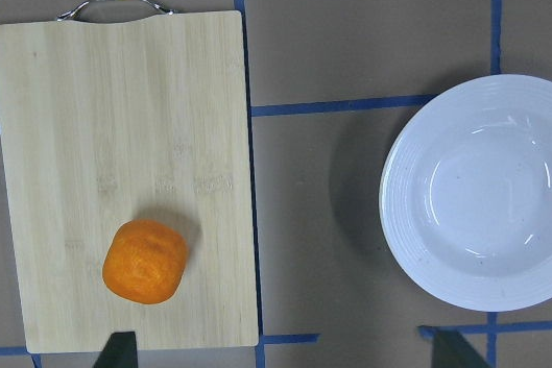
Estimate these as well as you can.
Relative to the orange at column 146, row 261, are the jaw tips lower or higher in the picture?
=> lower
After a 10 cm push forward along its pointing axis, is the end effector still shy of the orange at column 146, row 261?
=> yes
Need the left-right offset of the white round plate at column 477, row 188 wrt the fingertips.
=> 21.4 cm to the right
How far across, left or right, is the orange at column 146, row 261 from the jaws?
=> 9.7 cm to the left
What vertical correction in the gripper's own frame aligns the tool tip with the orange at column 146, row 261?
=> 5.0 cm down
